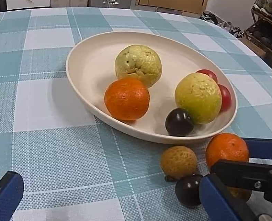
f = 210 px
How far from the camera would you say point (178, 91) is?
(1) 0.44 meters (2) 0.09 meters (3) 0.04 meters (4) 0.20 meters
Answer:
(4)
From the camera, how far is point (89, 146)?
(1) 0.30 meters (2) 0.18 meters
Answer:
(2)
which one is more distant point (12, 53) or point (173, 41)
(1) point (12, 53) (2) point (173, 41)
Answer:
(2)
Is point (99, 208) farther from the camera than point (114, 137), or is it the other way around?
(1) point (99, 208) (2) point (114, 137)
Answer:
(2)
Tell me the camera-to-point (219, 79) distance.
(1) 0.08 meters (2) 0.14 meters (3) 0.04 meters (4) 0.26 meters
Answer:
(4)
